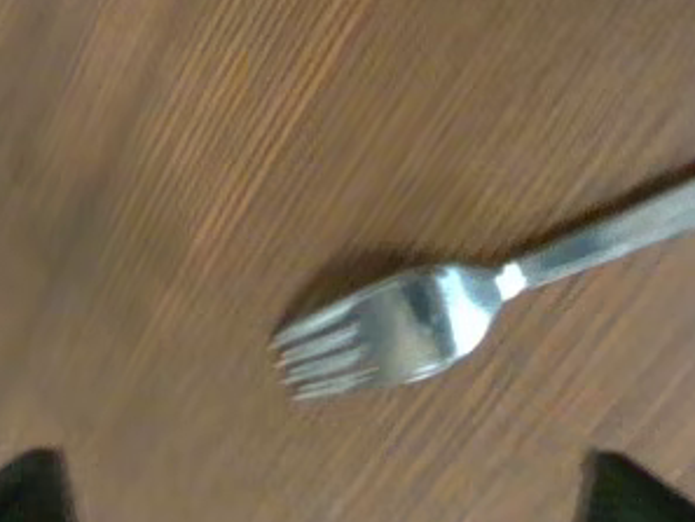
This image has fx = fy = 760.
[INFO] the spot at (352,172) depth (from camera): 21 centimetres
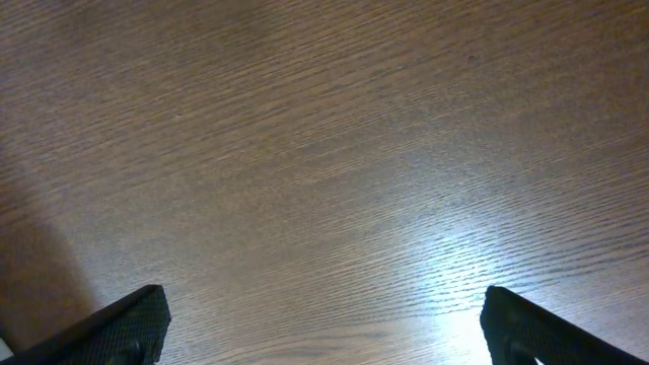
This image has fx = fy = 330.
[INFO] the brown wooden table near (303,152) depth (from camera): 21 centimetres
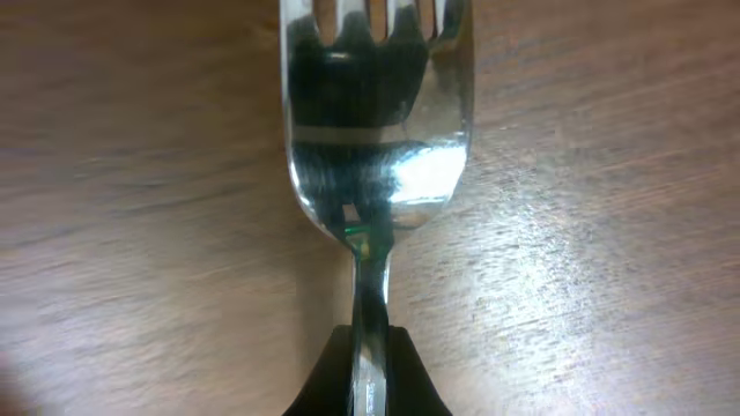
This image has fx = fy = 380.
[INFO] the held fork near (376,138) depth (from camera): 7 centimetres
